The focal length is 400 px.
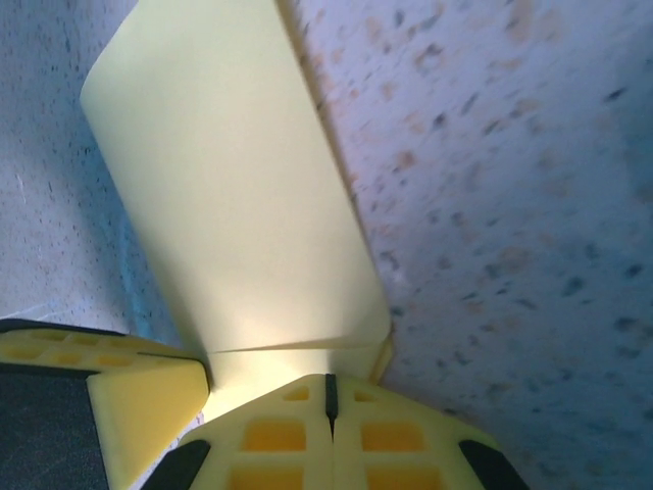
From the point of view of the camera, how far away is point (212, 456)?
0.192 feet

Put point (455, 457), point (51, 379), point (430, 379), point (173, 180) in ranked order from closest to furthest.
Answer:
point (455, 457), point (430, 379), point (51, 379), point (173, 180)

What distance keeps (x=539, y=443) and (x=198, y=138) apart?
0.344ft

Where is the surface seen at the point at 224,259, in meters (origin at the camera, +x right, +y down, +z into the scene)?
(-0.030, 0.003, 0.115)

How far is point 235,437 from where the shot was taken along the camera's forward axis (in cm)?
6.4

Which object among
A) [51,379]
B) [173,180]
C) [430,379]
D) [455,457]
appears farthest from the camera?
[173,180]

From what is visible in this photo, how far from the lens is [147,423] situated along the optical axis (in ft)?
0.378

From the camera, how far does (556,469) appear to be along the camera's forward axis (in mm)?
67

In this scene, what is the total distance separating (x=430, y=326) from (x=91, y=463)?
0.316 feet

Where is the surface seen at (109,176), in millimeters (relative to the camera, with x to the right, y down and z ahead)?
(-85, -28, 154)

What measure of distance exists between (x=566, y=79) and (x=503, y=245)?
0.025 m

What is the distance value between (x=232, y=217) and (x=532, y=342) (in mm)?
77

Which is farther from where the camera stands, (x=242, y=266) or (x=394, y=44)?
(x=242, y=266)

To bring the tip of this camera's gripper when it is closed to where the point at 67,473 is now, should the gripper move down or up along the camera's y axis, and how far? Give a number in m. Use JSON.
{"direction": "down", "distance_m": 0.024}

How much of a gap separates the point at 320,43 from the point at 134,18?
2.92 inches

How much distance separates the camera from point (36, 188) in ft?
0.739

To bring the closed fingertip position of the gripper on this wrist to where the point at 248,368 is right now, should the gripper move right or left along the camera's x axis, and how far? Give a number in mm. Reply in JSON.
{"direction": "left", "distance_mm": 26}

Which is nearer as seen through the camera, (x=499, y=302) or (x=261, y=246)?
(x=499, y=302)

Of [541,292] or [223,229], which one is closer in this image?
[541,292]

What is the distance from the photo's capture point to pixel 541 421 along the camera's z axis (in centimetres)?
6.6

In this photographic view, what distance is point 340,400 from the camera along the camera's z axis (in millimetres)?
76

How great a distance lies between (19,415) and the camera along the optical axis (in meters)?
0.099

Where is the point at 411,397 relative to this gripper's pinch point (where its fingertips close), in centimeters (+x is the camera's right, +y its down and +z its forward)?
(1.6, -0.4, -1.0)

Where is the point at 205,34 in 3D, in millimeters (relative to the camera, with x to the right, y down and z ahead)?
(-30, -53, 97)

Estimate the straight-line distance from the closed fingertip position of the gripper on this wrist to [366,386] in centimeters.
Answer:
1.4

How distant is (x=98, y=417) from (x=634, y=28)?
133 mm

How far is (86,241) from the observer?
19.2 centimetres
